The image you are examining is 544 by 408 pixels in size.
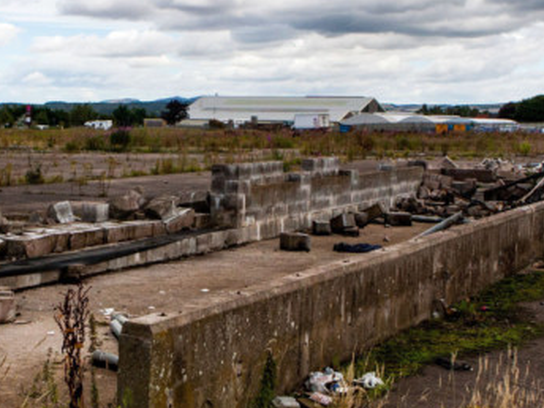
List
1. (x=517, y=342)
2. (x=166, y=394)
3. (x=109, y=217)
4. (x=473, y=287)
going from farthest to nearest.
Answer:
1. (x=109, y=217)
2. (x=473, y=287)
3. (x=517, y=342)
4. (x=166, y=394)

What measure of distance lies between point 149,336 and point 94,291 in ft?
16.1

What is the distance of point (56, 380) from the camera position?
596cm

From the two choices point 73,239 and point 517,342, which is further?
point 73,239

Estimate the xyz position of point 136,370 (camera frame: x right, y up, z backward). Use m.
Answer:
(-0.74, -0.91, -4.53)

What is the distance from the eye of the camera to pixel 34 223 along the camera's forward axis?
12.2 metres

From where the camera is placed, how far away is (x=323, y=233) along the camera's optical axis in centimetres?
1485

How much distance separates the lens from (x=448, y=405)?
591 centimetres

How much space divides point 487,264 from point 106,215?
19.5 ft

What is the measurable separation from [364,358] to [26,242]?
5106 mm

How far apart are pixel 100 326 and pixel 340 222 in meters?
7.87

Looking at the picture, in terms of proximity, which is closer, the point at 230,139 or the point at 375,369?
the point at 375,369

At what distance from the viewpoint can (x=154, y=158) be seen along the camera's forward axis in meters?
35.8

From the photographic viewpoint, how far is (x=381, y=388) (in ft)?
19.8

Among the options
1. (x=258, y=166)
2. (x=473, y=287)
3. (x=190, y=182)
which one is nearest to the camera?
(x=473, y=287)

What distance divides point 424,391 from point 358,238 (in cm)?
864

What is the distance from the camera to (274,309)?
5701 mm

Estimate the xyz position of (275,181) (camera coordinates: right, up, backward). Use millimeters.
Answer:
(75, 441, -15624)

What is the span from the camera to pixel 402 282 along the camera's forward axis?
784 centimetres

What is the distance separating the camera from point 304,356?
6.14m

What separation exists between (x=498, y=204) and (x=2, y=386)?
15.7 m

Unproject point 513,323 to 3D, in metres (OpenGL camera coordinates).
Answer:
(2.48, -1.23, -8.51)

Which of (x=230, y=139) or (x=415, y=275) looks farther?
(x=230, y=139)
